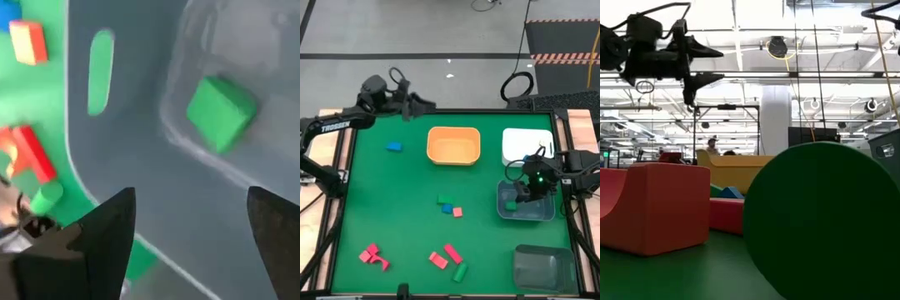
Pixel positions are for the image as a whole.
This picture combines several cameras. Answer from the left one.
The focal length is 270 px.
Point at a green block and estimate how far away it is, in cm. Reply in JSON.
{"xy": [221, 112], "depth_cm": 14.8}
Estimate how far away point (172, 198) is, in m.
0.17
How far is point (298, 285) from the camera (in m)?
0.07
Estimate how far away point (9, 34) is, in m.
0.27
